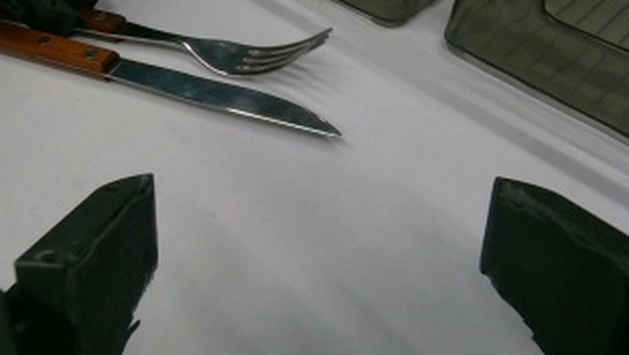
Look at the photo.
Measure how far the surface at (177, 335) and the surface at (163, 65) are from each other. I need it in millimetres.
126 millimetres

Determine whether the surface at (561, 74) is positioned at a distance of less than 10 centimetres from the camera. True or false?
false

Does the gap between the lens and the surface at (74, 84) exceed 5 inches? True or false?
true

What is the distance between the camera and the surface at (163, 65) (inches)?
7.8 inches

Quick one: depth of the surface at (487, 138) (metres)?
0.178 metres

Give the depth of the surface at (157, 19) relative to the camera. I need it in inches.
8.7 inches

